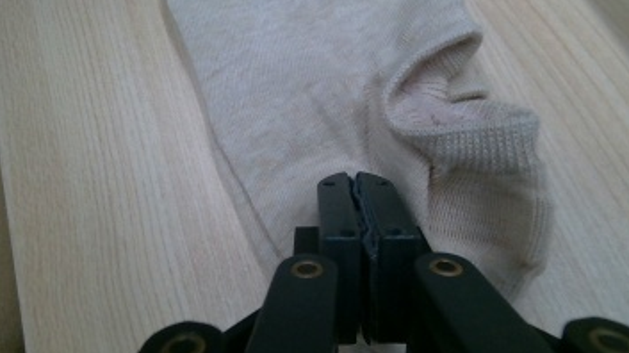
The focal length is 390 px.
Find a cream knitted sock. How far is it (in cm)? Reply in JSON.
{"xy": [330, 47], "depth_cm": 13.3}
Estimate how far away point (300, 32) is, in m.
0.136
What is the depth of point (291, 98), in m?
0.129
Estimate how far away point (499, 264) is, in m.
0.096
